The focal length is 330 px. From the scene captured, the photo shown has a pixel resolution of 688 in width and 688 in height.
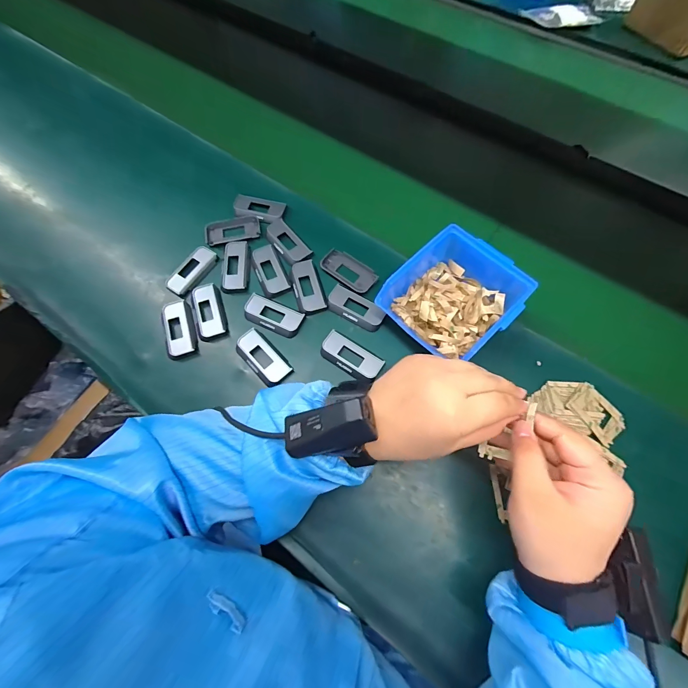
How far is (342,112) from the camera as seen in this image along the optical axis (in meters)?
0.656

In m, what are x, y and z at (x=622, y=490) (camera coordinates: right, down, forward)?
(0.191, 0.100, 0.224)

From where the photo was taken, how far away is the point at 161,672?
6.96 inches

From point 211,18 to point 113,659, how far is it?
98.0 centimetres

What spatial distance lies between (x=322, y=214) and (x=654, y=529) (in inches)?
20.56

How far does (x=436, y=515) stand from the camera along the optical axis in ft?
1.088

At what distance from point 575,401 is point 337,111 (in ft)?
2.180

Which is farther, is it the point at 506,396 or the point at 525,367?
the point at 525,367

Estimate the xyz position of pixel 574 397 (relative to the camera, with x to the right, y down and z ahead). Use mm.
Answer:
(257, 60, 364)

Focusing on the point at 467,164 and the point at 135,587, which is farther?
the point at 467,164

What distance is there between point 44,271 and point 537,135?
824 millimetres

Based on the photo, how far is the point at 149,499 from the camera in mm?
245

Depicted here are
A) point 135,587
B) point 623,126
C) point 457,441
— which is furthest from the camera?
point 623,126

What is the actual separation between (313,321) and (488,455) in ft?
0.795

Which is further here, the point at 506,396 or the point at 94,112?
the point at 94,112

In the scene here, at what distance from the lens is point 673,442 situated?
1.169ft

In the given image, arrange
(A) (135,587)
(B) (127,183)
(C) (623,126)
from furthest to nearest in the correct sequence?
(B) (127,183) → (C) (623,126) → (A) (135,587)

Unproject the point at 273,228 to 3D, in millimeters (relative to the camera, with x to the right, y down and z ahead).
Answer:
(-98, -161, 455)

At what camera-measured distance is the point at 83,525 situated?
21.8cm

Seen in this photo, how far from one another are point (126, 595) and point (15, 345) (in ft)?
2.464

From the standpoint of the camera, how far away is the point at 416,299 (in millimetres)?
386

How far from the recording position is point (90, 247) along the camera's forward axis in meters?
0.652

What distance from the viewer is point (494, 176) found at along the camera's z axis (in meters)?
0.613
